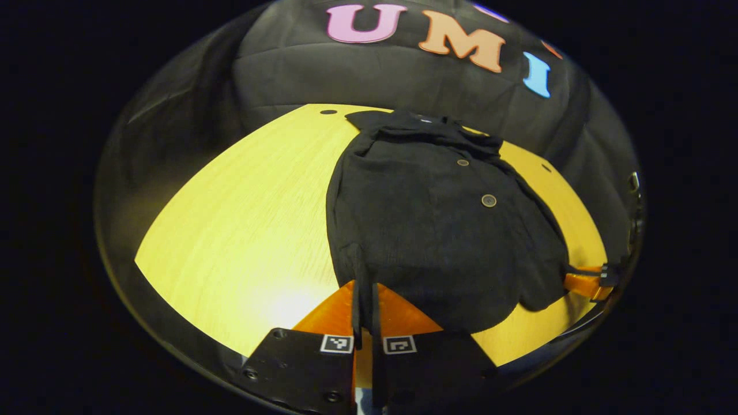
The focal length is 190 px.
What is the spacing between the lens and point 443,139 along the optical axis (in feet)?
1.00

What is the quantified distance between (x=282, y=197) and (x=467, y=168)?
283 millimetres

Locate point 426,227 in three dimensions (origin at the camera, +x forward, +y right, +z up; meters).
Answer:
(0.179, 0.058, -0.021)

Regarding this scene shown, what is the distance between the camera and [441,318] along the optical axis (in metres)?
0.11

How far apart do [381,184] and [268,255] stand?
15.5 cm

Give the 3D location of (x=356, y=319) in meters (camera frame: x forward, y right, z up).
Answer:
(0.083, -0.007, -0.068)

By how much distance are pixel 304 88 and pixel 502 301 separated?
846mm

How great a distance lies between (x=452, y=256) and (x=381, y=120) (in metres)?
0.36

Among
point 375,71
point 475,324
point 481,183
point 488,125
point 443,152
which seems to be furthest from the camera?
point 488,125

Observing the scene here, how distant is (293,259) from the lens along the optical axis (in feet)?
0.48

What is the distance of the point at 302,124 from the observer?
38.4 cm

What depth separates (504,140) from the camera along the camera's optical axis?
1.924 feet

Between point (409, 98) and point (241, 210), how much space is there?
0.67m

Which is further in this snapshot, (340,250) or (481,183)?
(481,183)

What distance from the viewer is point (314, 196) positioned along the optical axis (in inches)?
8.06

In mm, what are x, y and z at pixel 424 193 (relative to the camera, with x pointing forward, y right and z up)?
(216, 67, 22)

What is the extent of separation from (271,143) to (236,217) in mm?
210

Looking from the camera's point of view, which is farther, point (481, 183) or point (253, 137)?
point (253, 137)

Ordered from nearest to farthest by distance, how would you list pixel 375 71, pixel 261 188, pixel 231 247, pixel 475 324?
1. pixel 475 324
2. pixel 231 247
3. pixel 261 188
4. pixel 375 71

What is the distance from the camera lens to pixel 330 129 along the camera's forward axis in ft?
1.19

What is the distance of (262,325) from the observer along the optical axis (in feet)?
0.32

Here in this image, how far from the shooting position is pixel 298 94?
0.55 m
